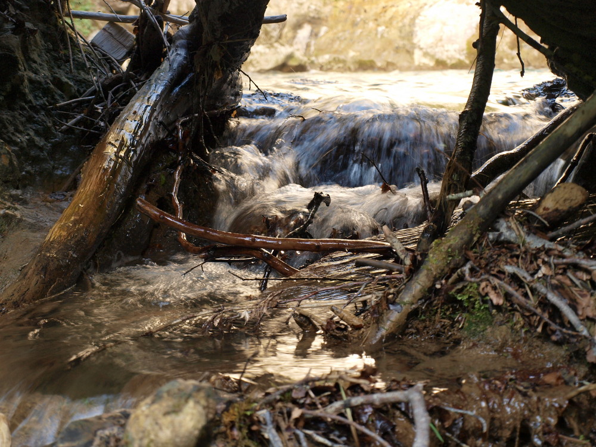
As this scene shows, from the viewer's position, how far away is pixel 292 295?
9.66 feet

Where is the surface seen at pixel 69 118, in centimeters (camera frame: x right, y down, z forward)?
(-271, -125, 539)

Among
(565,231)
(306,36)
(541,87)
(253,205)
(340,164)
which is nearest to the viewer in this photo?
(565,231)

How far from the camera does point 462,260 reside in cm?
209

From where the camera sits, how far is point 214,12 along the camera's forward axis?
4.00 m

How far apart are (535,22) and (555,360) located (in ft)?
6.08

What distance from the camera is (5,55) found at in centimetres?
467

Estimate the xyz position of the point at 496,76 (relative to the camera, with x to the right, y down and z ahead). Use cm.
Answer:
(590, -436, 1348)

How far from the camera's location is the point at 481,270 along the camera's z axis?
2025 millimetres

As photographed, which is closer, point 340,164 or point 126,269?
point 126,269

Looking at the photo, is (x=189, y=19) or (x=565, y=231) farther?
(x=189, y=19)

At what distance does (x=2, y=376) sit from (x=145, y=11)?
3999 mm

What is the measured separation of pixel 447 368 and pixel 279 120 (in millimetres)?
6912

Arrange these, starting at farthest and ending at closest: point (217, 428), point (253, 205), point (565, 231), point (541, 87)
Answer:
point (541, 87)
point (253, 205)
point (565, 231)
point (217, 428)

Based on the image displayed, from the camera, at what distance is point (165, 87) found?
4.39 metres

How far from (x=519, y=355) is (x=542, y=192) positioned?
4913 mm

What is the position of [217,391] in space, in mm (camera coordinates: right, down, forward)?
(-288, 605, 1632)

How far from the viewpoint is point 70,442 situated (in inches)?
61.0

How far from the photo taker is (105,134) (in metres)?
4.15

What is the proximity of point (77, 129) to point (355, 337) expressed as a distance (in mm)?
4576

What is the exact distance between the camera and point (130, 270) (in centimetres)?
410

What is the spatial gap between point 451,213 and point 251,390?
4.58ft

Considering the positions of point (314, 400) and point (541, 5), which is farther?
point (541, 5)
